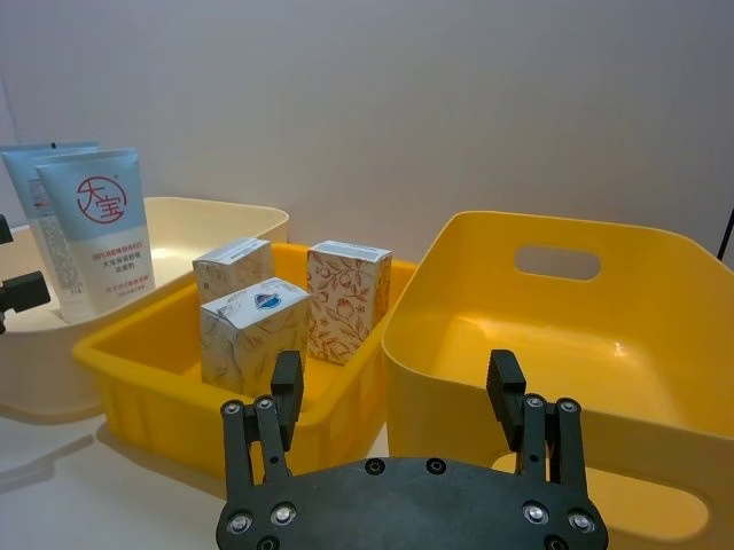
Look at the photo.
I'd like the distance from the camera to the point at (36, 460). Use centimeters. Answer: 29.0 centimeters.
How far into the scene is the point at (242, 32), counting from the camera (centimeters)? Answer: 52.2 centimeters.
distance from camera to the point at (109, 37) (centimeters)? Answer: 59.7 centimeters.
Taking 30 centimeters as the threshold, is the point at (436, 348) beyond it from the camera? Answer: Yes.
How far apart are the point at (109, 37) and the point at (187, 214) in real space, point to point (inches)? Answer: 10.0 inches.
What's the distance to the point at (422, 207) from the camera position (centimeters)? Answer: 50.9 centimeters.
